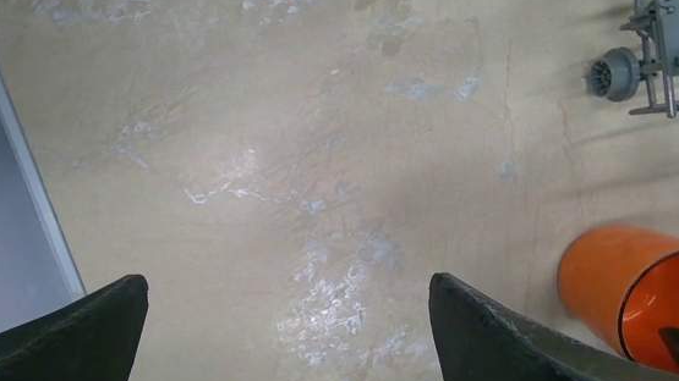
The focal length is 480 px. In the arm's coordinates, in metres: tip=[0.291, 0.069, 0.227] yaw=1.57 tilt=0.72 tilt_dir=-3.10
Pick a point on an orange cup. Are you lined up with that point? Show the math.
Orange cup: pixel (627, 277)
Spot straight below the gripper: (310, 206)
Error right in the image ~ 0.200 m
Error up in the image ~ -0.037 m
Image right, in the arm's axes = (cos(yaw), sin(yaw)) = (cos(1.57), sin(1.57)) = (0.001, 1.000)
Image up, in the arm's axes = (-sin(yaw), cos(yaw)) = (-1.000, 0.001)
Move = error right * image right + error up * image up = 0.200 * (0.001, 1.000) + (-0.037) * (-1.000, 0.001) = (0.037, 0.200) m
Goal = tip + move = (0.291, 0.069) + (0.037, 0.200) = (0.328, 0.269) m
Distance to move = sqrt(0.037**2 + 0.200**2) = 0.203 m
Lined up (within 0.02 m)? 0.203 >= 0.02, so no
